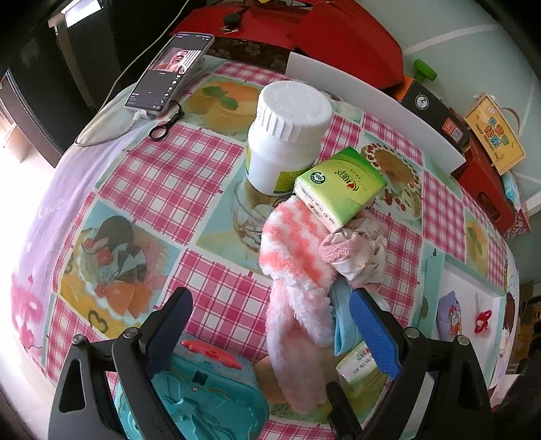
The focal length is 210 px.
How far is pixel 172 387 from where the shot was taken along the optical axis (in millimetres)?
68

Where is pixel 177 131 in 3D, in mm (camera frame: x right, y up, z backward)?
(-109, 120, -207)

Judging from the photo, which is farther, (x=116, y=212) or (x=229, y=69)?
(x=229, y=69)

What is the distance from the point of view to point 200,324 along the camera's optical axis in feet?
0.509

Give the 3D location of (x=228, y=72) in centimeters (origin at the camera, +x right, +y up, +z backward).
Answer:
(-6.4, 25.1, -25.0)

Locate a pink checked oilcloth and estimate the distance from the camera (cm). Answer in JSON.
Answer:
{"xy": [162, 176], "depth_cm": 18.5}

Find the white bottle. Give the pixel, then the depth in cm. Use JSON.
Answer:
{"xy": [287, 135], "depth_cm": 11.8}

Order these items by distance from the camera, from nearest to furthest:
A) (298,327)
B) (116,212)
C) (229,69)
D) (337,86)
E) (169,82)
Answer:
(298,327), (116,212), (169,82), (229,69), (337,86)

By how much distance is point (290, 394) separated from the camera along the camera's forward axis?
12.2cm

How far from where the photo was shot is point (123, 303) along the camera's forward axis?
0.144 metres

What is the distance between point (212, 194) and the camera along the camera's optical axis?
0.191 m

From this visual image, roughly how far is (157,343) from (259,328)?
10.7cm

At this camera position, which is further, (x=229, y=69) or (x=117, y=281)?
(x=229, y=69)

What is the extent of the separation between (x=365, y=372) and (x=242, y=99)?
0.316 m

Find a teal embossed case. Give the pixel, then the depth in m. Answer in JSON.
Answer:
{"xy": [210, 403], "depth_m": 0.069}

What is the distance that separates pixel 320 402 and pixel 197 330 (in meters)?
0.124

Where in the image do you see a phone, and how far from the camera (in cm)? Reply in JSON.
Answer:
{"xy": [169, 71], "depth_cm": 19.9}

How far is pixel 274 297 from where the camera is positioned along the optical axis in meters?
0.142

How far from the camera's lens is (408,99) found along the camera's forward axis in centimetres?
24.0

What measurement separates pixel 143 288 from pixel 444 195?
42.2cm

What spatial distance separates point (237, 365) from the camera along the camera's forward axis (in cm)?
11.3
